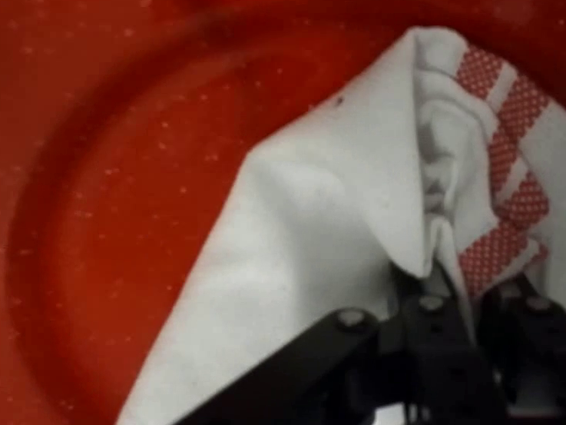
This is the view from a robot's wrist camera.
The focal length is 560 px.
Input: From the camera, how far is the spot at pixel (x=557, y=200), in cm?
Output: about 14.5 centimeters
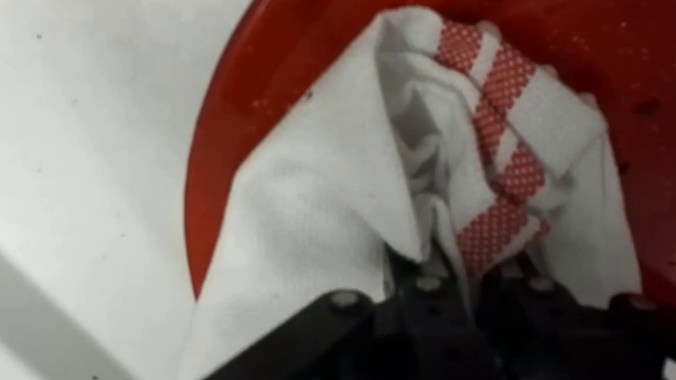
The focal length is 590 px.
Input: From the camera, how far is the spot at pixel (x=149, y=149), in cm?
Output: about 18.4 centimeters
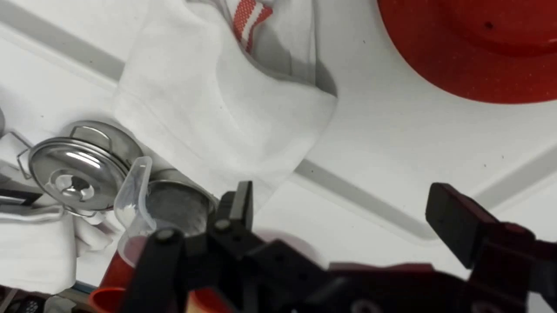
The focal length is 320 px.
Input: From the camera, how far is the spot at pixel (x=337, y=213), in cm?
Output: about 38.6 centimeters
